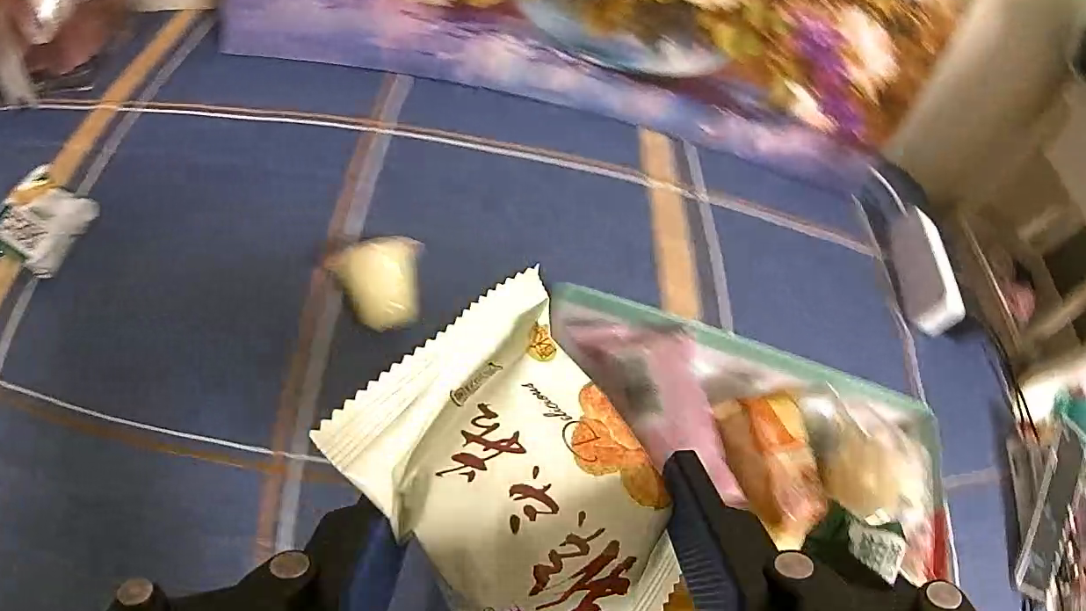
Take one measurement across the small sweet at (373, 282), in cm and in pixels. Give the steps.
Actual size ≈ 4.3 cm
Opposite edges: (373, 239), (373, 329)
Apparent size = 329 - 239 = 90 px
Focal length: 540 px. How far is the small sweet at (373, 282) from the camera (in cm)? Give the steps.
Depth = focal length × actual size / apparent size = 540 × 4.3 / 90 = 25.8 cm
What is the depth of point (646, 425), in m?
0.240
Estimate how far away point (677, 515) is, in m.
0.098
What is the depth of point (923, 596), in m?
0.057
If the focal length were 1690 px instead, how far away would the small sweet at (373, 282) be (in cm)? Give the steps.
Depth = focal length × actual size / apparent size = 1690 × 4.3 / 90 = 80.7 cm
